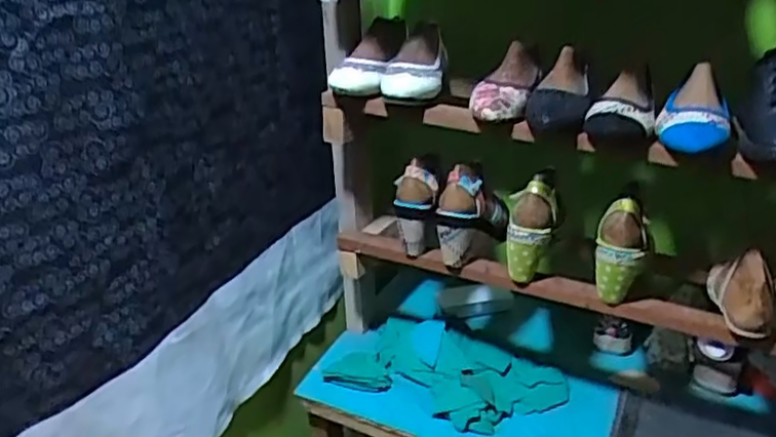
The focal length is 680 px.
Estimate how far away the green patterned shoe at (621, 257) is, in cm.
96.2
